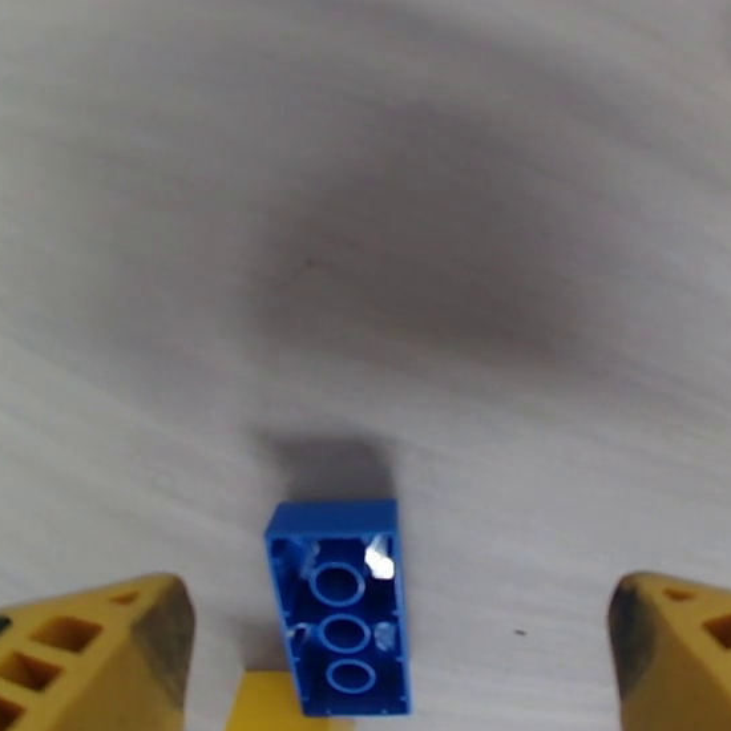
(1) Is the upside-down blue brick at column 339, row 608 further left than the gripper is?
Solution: Yes
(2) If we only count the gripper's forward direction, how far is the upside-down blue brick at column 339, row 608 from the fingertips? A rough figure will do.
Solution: 1 in from the fingertips.
